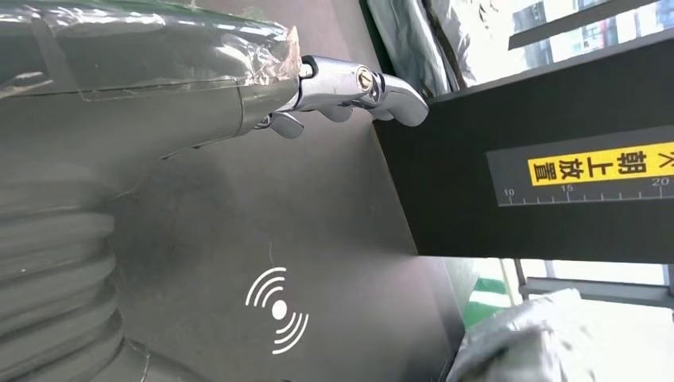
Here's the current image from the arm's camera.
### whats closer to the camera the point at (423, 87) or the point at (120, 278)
The point at (120, 278) is the nearer one.

